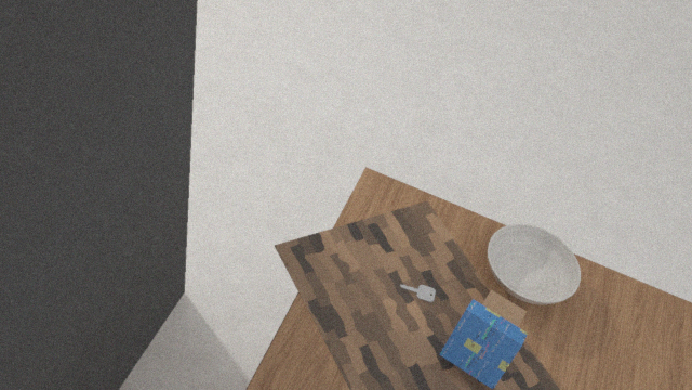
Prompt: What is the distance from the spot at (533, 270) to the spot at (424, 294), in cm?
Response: 20.1

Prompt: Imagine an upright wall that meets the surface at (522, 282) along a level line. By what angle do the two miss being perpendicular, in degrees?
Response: 0

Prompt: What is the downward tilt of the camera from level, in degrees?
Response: 47

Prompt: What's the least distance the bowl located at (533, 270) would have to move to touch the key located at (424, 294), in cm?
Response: 9.3

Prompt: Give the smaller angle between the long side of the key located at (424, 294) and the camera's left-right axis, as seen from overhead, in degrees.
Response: 14

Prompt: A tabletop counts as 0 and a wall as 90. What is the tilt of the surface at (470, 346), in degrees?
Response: 68

